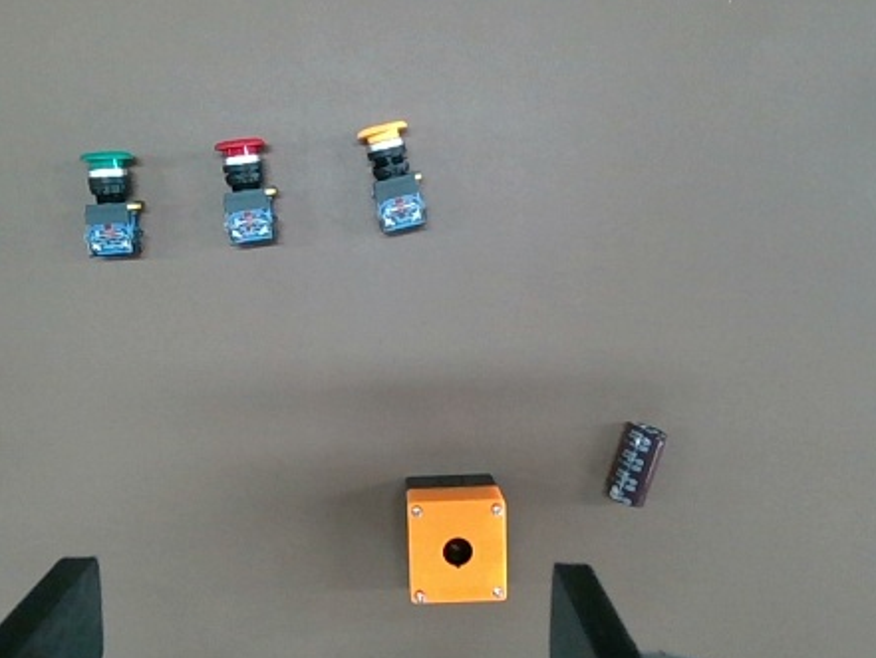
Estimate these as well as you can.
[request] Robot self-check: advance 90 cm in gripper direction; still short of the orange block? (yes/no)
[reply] no
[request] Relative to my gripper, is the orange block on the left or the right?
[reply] right
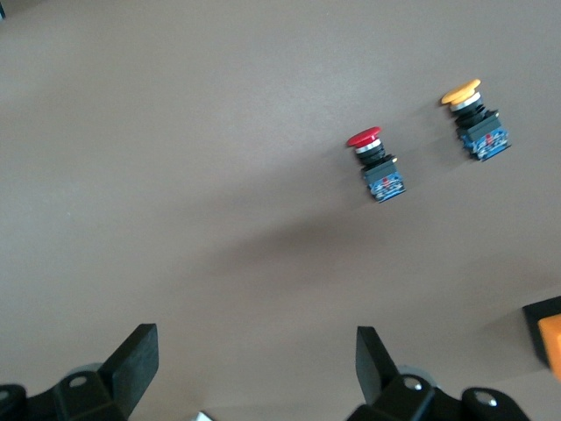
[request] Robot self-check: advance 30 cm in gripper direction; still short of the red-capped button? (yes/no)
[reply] no
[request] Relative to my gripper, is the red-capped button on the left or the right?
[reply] right
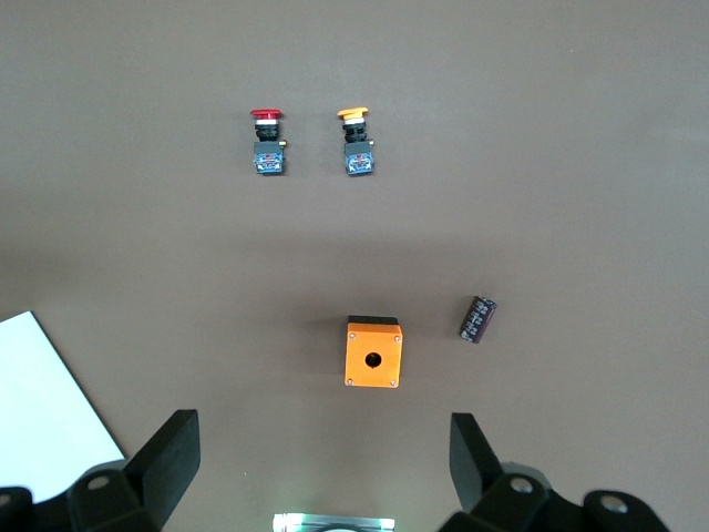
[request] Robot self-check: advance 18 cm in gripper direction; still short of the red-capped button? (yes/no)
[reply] yes
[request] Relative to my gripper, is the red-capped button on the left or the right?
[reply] left
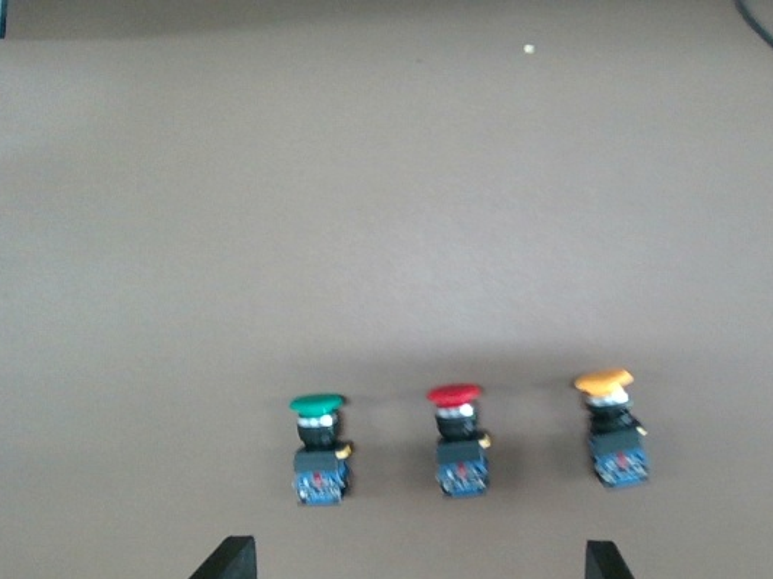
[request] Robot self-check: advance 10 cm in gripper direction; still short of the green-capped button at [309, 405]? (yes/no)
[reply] yes
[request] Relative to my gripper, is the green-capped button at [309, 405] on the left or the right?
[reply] left
